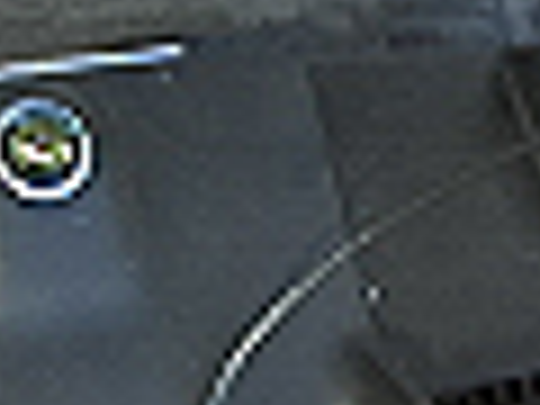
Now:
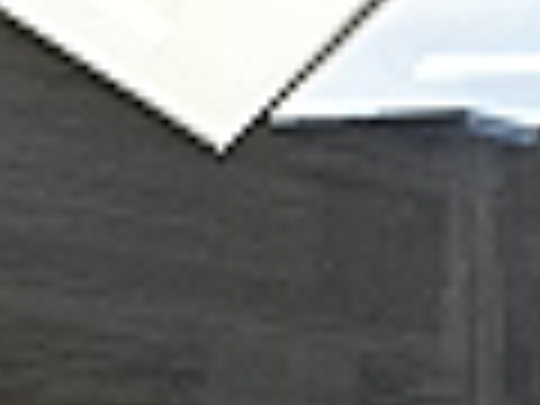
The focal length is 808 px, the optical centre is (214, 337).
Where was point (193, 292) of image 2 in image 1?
out of view
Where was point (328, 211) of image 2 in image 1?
out of view
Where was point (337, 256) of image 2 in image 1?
out of view
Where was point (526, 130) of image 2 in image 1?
out of view
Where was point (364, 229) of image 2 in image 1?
out of view
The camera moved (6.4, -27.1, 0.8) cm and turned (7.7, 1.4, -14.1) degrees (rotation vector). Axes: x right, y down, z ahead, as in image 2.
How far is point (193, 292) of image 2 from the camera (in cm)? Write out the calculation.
Match in image 1: out of view, so can't triangulate
Depth by eye ≈ 81.8 cm
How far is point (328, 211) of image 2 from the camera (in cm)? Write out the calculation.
Match in image 1: out of view, so can't triangulate
Depth by eye ≈ 88.2 cm
